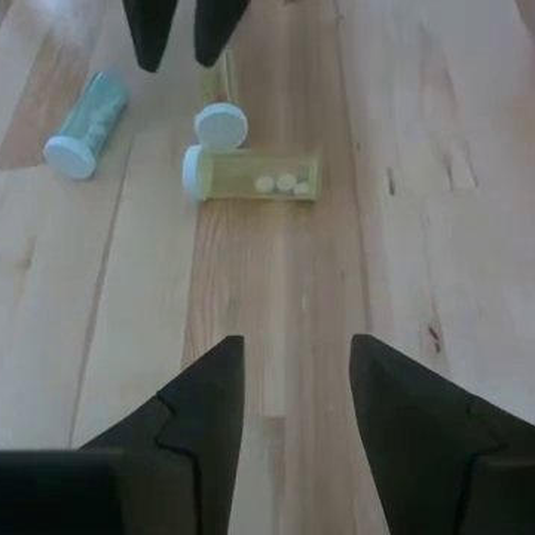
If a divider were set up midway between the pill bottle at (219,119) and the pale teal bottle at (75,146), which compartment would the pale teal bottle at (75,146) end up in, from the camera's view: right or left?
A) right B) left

B

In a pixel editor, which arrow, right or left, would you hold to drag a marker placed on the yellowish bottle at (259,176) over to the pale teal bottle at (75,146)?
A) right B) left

B

